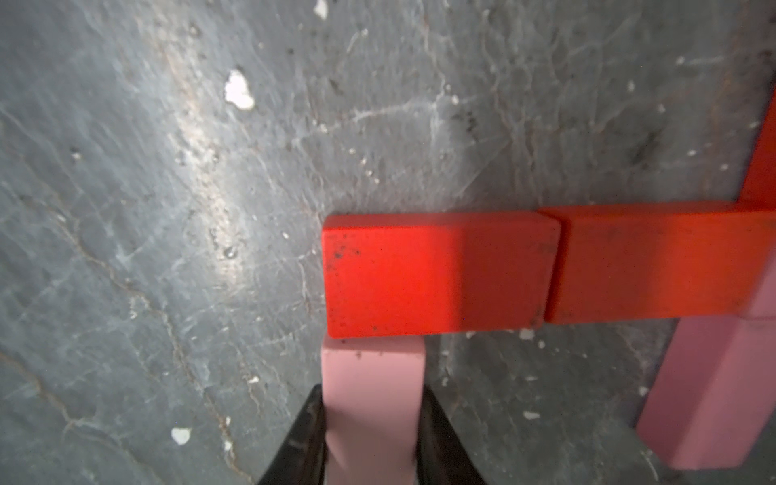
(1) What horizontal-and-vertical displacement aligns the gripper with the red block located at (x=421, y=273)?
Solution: Right 0.012 meters / up 0.050 meters
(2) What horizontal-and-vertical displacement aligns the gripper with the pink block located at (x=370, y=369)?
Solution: Left 0.002 meters / up 0.023 meters
